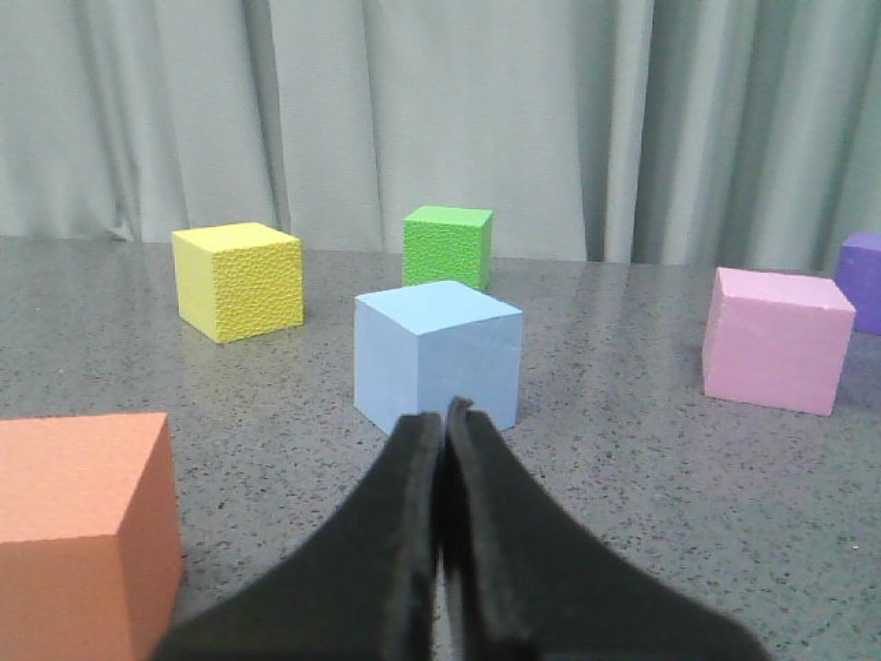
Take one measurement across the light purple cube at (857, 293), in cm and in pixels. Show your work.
Physical size ≈ 7.1 cm
Edge pixels: (857, 233), (857, 329)
Size in pixels = 329 - 233 = 96 px
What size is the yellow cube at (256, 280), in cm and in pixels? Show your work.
Physical size ≈ 8.2 cm
Edge pixels: (178, 288), (301, 276)
Size in pixels = √((301 - 178)² + (288 - 276)²) = 124 px
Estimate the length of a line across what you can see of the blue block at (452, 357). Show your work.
Physical size ≈ 8.1 cm
Edge pixels: (355, 357), (519, 357)
Size in pixels = 519 - 355 = 164 px
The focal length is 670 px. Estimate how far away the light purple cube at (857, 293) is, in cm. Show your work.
Depth = focal length · physical size / size in pixels = 670 · 7.1 / 96 = 49.6 cm
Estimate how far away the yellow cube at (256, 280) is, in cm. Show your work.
Depth = focal length · physical size / size in pixels = 670 · 8.2 / 124 = 44.3 cm
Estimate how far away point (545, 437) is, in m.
0.327
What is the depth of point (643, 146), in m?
0.640
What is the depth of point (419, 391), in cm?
29.3
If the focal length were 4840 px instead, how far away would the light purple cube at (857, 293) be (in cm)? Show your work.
Depth = focal length · physical size / size in pixels = 4840 · 7.1 / 96 = 358.0 cm
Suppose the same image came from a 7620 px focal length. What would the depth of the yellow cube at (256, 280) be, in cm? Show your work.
Depth = focal length · physical size / size in pixels = 7620 · 8.2 / 124 = 503.9 cm
